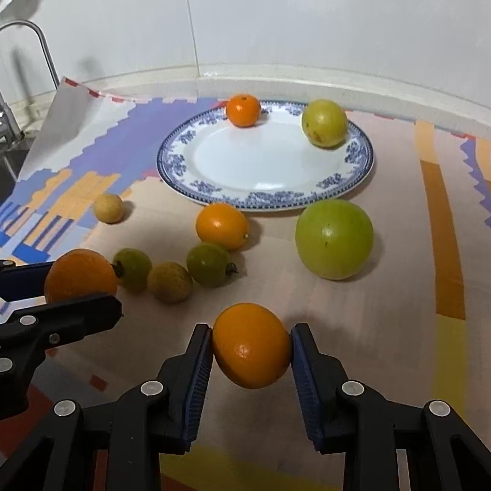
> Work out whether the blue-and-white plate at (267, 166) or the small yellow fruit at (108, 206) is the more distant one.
The blue-and-white plate is deeper.
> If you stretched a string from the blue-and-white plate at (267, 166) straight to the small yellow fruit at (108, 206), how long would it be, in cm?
They're about 14.8 centimeters apart.
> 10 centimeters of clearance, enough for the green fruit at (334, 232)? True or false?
True
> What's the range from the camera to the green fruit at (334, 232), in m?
I'd say 0.161 meters.
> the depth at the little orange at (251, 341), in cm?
It's roughly 10.1 centimeters from the lens.
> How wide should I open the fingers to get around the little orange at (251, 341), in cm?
It's about 2.8 centimeters across.
